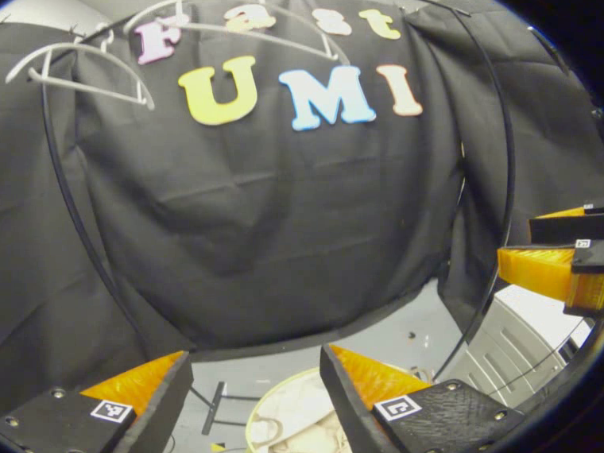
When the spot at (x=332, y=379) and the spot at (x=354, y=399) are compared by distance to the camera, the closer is the spot at (x=354, y=399).
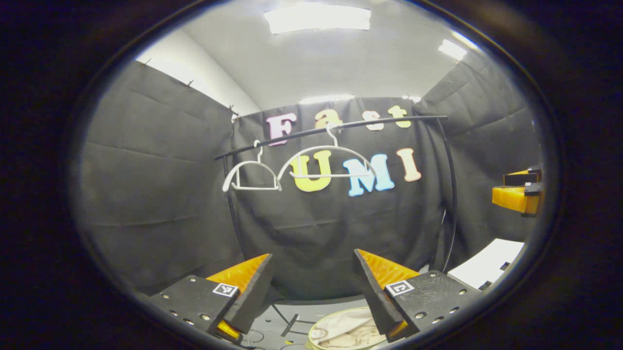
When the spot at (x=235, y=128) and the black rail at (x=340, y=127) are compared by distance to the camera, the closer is the black rail at (x=340, y=127).
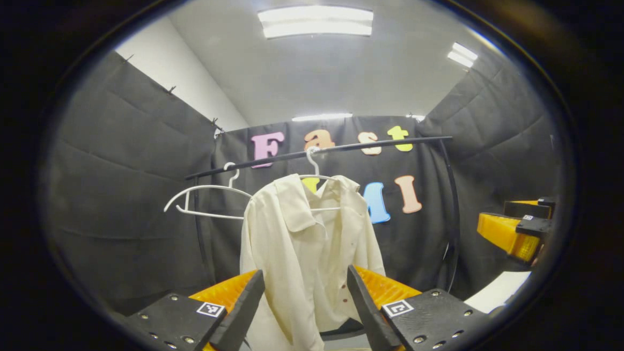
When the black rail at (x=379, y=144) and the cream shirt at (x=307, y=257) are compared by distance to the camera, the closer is the cream shirt.
